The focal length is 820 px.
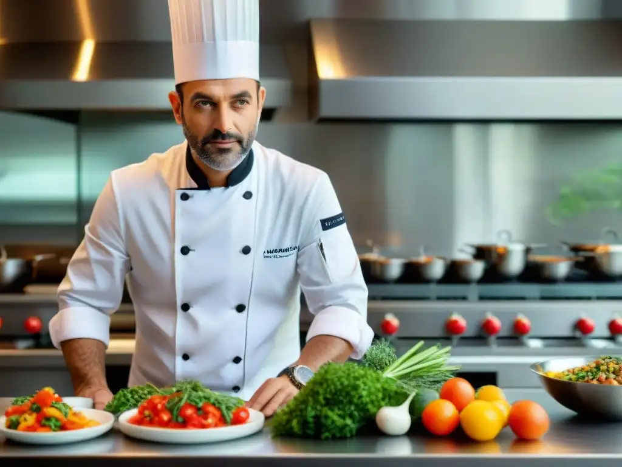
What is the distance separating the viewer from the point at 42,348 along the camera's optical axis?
3242 mm

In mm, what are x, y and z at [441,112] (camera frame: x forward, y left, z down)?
(3180, -507, -471)

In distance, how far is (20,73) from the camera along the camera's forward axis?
341cm

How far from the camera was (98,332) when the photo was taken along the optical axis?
7.00 ft

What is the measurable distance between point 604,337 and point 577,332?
0.44 feet

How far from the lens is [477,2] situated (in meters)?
3.78

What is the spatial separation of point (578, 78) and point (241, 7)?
5.37 ft

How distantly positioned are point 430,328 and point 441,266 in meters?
0.34

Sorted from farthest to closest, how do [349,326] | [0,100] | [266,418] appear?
[0,100], [349,326], [266,418]

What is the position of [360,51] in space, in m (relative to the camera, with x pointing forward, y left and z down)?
(3.43, -0.21, -0.76)

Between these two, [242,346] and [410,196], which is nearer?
[242,346]

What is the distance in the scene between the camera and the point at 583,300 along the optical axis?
3400mm

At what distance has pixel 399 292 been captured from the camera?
11.6 feet

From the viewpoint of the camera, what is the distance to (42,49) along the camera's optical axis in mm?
3658

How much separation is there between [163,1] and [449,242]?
1.76 m

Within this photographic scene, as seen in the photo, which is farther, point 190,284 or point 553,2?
point 553,2

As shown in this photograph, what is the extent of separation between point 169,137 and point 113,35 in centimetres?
53

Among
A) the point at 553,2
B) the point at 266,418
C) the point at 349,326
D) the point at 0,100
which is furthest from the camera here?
the point at 553,2

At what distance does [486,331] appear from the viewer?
3.26 metres

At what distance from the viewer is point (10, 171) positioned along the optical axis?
12.9ft

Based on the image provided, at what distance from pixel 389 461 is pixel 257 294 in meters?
0.96

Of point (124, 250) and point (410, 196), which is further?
point (410, 196)

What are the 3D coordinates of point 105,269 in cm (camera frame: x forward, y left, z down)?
(222, 56, 10)
